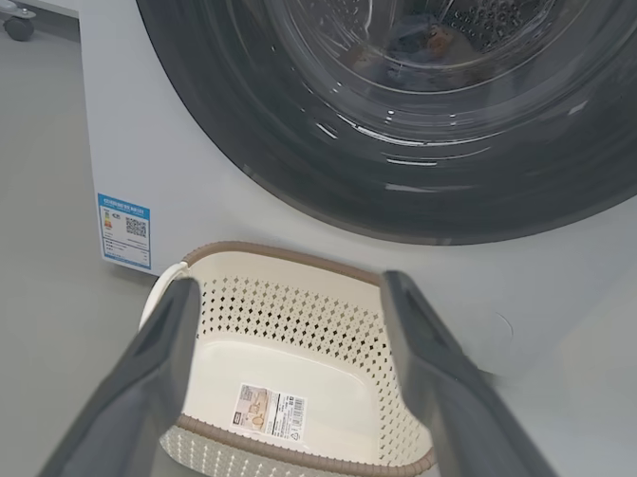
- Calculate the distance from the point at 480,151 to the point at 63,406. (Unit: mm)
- 462 mm.
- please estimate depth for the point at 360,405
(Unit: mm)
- 530 mm.
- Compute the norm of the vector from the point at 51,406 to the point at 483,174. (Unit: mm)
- 463 mm.
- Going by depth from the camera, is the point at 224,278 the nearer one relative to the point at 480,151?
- Nope.
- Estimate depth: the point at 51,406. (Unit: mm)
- 438 mm.
